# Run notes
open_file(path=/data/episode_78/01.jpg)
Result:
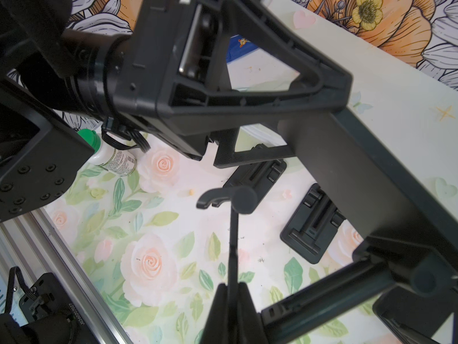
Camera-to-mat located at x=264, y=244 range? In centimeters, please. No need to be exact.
Roughly 33 cm.
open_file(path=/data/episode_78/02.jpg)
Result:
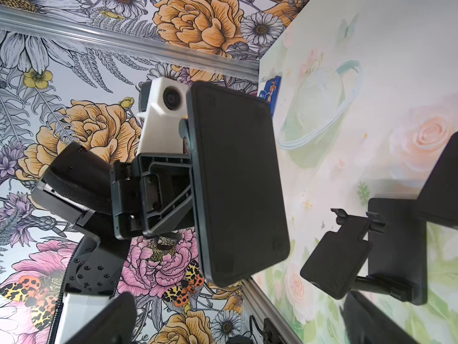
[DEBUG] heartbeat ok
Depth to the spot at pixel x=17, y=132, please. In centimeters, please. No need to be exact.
Roughly 64 cm.
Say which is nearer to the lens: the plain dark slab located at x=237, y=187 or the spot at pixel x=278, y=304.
The plain dark slab located at x=237, y=187.
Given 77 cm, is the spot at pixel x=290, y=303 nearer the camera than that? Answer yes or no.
Yes.
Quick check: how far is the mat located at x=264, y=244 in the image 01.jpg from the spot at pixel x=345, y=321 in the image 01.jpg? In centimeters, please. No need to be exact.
Roughly 16 cm.
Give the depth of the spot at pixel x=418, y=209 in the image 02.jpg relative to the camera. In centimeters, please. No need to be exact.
Roughly 14 cm.
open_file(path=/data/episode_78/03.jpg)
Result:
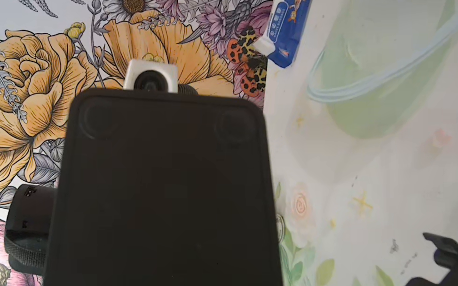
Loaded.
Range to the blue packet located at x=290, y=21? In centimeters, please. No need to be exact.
Roughly 57 cm.
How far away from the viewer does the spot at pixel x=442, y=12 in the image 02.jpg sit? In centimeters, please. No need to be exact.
Roughly 24 cm.
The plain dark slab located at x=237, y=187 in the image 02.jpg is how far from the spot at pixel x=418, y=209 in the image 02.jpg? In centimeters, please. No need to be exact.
Roughly 13 cm.
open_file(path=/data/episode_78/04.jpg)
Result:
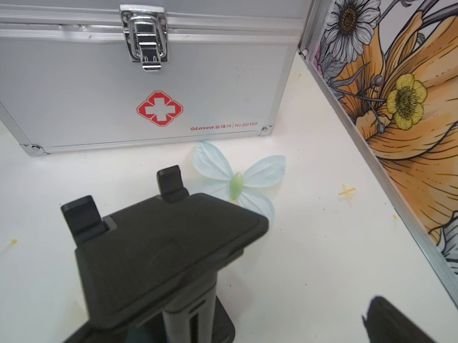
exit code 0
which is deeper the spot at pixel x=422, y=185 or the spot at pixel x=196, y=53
The spot at pixel x=422, y=185.
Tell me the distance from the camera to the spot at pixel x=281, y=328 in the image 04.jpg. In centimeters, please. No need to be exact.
Roughly 19 cm.
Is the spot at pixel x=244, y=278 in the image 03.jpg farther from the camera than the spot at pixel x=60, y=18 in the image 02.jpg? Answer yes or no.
No.
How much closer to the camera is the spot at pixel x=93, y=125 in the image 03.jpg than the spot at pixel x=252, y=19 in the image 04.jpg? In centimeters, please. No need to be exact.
10 cm.
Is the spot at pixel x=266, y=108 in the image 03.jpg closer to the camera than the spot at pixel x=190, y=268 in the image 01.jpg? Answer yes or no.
No.
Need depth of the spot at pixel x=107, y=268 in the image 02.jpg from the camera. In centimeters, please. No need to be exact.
Roughly 27 cm.
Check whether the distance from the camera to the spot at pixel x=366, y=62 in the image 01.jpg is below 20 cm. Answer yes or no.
No.
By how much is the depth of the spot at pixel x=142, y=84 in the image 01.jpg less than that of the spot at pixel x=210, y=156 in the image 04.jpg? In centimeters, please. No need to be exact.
19 cm.
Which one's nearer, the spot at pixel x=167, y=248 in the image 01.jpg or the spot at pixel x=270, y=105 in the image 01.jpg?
The spot at pixel x=270, y=105 in the image 01.jpg.
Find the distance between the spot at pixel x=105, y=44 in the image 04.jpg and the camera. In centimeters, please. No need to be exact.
Roughly 19 cm.
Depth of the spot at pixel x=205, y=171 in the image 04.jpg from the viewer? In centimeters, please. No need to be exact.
Roughly 26 cm.
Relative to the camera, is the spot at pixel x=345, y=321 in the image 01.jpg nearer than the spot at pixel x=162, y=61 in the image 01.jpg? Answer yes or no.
No.
